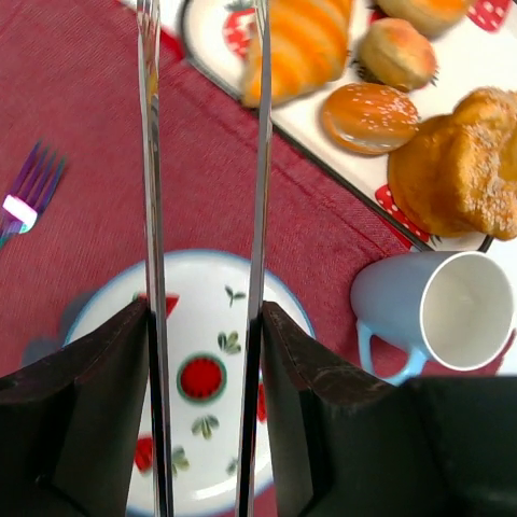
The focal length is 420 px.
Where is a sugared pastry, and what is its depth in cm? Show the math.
Position in the image: (396, 54)
Edges: (368, 29), (428, 82)
Span in pixels = √((428 - 368)² + (82 - 29)²) = 80 px
Physical span ≈ 6.6 cm
Distance from the camera = focal length · physical span / span in pixels = 420 · 6.6 / 80 = 34.6 cm
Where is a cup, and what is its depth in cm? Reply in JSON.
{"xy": [439, 306], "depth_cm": 34.6}
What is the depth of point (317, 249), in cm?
36.1
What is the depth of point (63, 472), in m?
0.071
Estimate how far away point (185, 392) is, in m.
0.333
